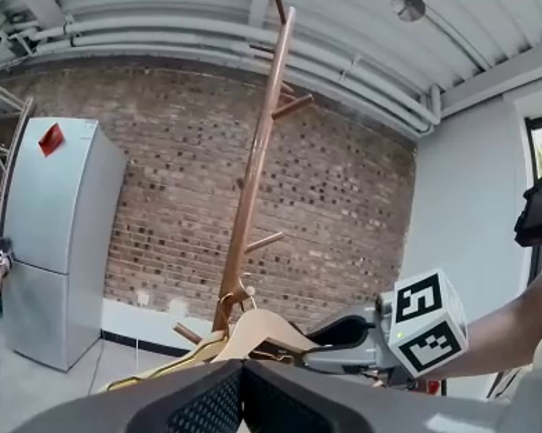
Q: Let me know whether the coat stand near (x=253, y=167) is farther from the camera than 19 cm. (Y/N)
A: Y.
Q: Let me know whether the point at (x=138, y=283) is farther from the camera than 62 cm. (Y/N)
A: Y.
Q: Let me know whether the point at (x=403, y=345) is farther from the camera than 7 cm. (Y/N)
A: Y.
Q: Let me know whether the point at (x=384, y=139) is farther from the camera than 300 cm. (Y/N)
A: N.
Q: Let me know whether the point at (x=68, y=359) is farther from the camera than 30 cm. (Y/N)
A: Y.
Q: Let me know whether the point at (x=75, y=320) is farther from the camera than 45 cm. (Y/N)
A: Y.
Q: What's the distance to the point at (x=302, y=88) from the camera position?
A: Approximately 185.4 cm.
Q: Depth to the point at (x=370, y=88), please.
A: About 166.8 cm from the camera.
